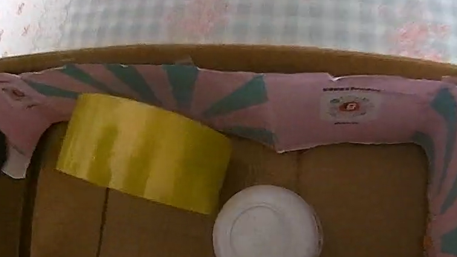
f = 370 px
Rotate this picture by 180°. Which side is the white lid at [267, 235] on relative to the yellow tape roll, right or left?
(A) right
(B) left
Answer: B
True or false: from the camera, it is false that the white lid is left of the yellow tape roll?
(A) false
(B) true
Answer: B
